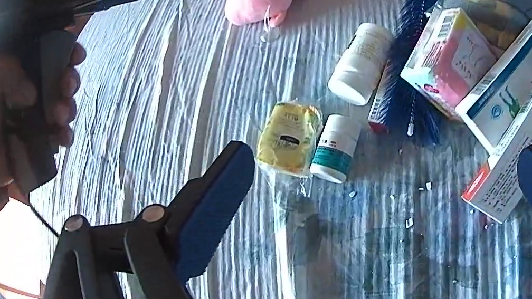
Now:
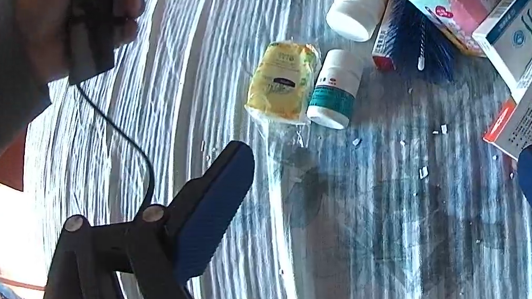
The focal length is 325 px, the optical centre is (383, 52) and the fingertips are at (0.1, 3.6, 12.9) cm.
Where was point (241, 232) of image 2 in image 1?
[249, 265]
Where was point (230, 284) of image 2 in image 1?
out of view
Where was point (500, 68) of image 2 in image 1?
[479, 136]
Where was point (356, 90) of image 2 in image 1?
[353, 151]
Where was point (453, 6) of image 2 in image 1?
[439, 84]
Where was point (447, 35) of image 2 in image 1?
[434, 104]
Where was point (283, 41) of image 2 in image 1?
[288, 101]
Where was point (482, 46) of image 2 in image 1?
[463, 119]
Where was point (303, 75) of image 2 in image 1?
[306, 134]
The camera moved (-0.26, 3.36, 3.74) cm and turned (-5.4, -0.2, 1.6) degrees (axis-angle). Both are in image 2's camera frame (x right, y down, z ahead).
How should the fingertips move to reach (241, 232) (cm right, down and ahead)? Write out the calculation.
In image 1: (249, 265)
Lens distortion: too large to triangulate
Estimated depth ≈ 22.7 cm
Right of the camera ≈ -12.1 cm
Down from the camera ≈ 15.3 cm
Offset = (right, down, depth) - fingertips = (-12.1, 15.3, 22.7) - (0.1, 3.6, 12.9) = (-12.2, 11.7, 9.8) cm
Between the fingers? no
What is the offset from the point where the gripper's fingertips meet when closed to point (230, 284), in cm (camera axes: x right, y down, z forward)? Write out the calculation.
In image 1: out of view, so can't triangulate
Estimated depth ≈ 20.2 cm
Right of the camera ≈ -13.1 cm
Down from the camera ≈ 19.9 cm
Offset = (right, down, depth) - fingertips = (-13.1, 19.9, 20.2) - (0.1, 3.6, 12.9) = (-13.2, 16.3, 7.3) cm
Between the fingers? no
